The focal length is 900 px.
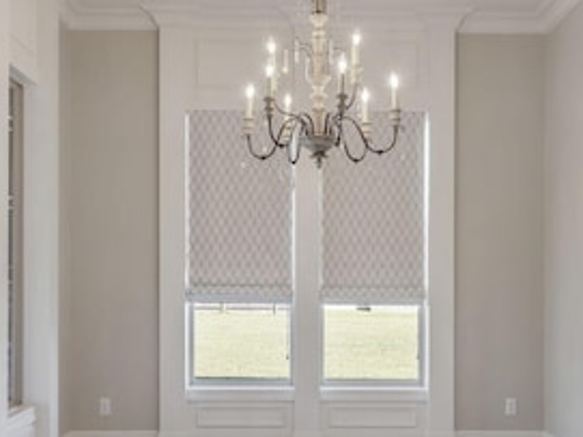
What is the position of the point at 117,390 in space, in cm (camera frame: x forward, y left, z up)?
(648, 126, -125)

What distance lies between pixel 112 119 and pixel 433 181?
2.37 meters

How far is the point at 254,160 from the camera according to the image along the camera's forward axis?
6598 millimetres

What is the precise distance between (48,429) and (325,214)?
2.45m

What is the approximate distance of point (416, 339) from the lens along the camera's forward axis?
660 centimetres

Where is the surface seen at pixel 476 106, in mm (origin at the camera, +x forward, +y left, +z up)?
(6630, -1367, 819)

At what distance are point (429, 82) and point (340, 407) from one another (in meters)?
2.47

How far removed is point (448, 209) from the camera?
21.3 ft

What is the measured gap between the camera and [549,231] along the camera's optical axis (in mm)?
6395

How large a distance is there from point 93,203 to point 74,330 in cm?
93

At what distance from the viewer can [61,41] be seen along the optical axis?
21.1ft

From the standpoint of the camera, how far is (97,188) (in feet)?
21.5

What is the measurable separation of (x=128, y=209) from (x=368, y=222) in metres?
1.75

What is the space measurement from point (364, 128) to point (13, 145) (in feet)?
8.60

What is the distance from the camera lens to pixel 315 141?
406cm

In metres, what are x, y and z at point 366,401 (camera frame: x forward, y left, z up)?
(6.49, -0.55, -1.35)

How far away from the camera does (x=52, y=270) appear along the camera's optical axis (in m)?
5.76

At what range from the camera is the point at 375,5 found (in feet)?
21.0
